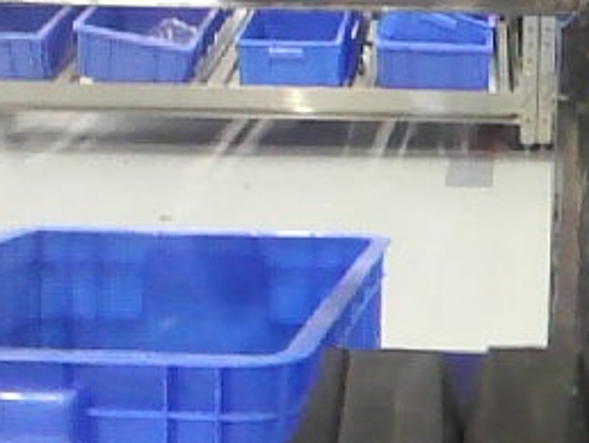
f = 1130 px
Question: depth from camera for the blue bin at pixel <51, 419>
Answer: 604 mm

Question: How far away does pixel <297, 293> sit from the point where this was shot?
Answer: 993 mm

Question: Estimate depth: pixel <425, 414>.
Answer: 102 mm

